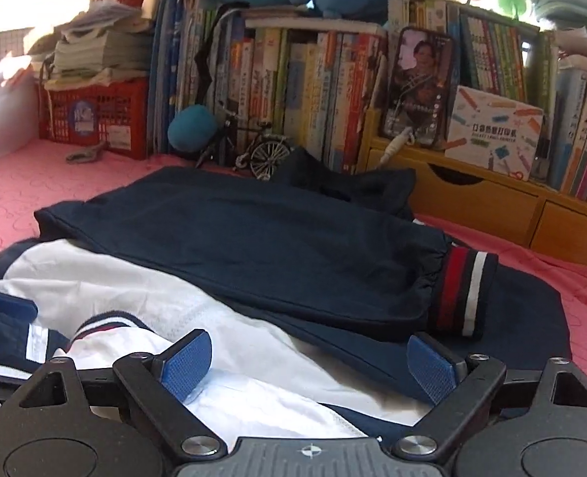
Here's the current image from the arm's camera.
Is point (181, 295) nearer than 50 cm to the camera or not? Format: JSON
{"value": true}
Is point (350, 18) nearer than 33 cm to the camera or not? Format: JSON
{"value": false}
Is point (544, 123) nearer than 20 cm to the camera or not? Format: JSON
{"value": false}
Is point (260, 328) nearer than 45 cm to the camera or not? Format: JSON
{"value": true}
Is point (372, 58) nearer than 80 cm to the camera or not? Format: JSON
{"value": true}
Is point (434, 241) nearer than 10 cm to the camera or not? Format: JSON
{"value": false}
